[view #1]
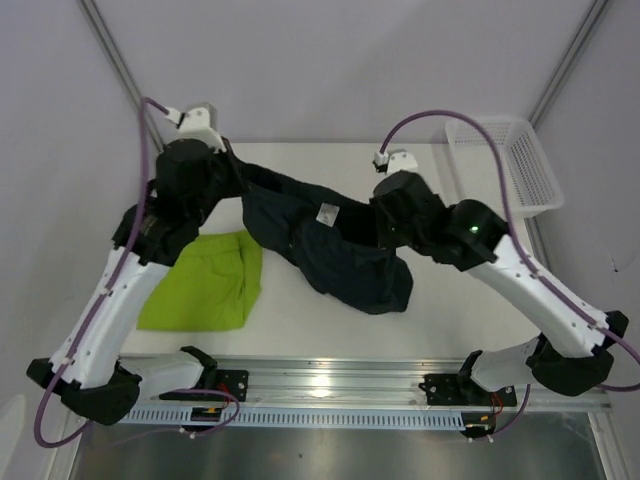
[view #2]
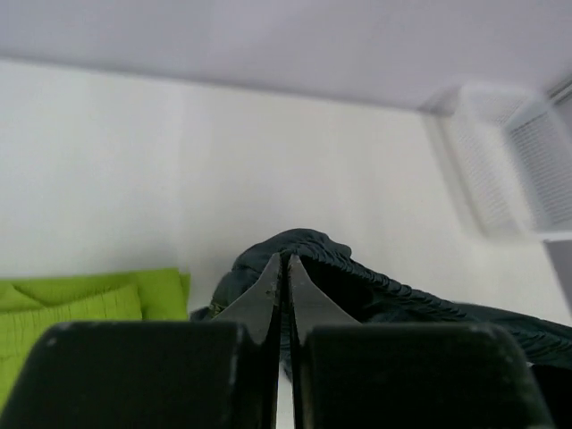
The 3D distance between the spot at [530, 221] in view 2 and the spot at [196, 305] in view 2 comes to 736 mm.
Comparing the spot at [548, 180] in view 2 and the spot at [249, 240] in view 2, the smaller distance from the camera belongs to the spot at [249, 240] in view 2.
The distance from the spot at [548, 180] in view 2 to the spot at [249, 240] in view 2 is 700 mm.
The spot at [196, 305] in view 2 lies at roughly 508 mm from the camera.
